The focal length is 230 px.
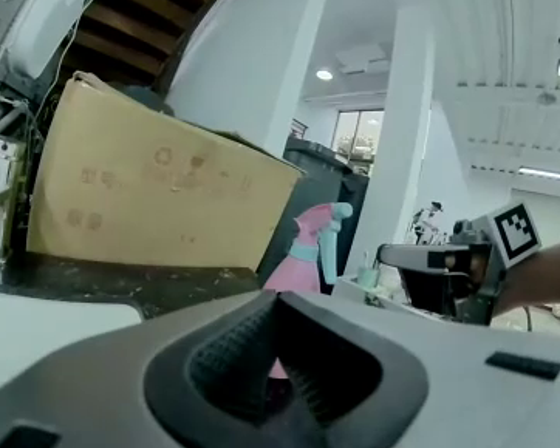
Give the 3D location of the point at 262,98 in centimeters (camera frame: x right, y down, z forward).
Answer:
(-6.9, -48.3, 80.8)

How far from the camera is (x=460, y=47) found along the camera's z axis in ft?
5.15

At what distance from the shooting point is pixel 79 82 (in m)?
0.24

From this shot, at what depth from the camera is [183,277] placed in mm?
427

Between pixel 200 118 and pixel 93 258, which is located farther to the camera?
pixel 200 118

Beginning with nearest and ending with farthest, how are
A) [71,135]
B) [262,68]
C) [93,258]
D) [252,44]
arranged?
[71,135] < [93,258] < [262,68] < [252,44]

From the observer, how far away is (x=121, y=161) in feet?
1.06

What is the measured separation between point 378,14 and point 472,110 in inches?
73.92

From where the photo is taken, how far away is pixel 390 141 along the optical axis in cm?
128.6

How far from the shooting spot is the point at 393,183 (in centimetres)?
126.6

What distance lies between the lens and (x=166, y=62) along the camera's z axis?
5.052ft

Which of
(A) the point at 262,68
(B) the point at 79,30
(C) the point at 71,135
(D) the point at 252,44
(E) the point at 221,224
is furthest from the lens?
(B) the point at 79,30

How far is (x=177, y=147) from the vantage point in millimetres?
366

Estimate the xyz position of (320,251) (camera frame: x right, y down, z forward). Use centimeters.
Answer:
(4.1, 2.8, 23.7)

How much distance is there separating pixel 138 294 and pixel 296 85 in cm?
81.9

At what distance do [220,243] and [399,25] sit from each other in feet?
6.33

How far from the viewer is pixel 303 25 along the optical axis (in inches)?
27.80

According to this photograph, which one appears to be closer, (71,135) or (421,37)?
(71,135)

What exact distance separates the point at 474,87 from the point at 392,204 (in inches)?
95.69

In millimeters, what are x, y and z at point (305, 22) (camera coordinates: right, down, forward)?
(105, -789, 706)

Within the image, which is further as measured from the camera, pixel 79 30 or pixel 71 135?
pixel 79 30

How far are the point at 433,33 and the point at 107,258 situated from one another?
2.16m

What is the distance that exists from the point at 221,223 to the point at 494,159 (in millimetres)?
5071
